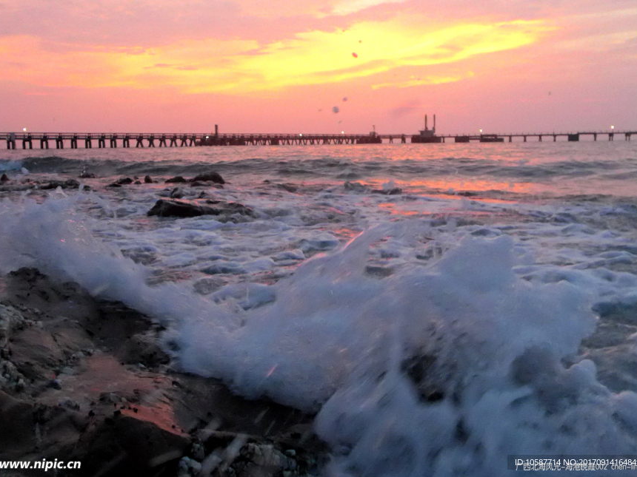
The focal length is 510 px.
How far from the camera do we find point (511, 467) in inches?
73.8

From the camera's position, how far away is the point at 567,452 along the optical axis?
6.29 feet

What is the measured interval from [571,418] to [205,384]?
1.56 meters

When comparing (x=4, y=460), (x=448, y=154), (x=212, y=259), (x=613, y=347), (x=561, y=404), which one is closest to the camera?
(x=4, y=460)

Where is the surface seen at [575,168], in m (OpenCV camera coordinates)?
(8.26, -2.24, 16.72)

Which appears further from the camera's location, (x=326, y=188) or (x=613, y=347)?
(x=326, y=188)

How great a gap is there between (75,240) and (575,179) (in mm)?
13892

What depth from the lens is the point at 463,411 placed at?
2083 mm

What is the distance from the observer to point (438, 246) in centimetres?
510

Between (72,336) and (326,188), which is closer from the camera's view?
(72,336)

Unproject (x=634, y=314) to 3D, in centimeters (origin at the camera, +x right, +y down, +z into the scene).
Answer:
(188, 45, 310)

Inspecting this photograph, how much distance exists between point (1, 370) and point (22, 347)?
0.87 feet

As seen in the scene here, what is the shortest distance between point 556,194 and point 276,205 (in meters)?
6.11

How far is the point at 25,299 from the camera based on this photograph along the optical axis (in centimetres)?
309

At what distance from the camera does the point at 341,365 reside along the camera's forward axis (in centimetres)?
245

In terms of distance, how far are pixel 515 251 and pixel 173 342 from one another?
3.38 metres

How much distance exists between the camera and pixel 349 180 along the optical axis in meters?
15.6

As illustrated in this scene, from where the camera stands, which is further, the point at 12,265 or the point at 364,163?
the point at 364,163

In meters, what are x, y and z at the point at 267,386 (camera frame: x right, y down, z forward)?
(-0.24, 0.69, 2.37)

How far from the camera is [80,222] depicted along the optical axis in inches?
193

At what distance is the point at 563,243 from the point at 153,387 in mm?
4485

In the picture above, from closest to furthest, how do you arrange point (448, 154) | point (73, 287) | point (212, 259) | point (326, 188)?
point (73, 287) → point (212, 259) → point (326, 188) → point (448, 154)

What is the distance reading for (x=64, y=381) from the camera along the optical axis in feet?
7.13
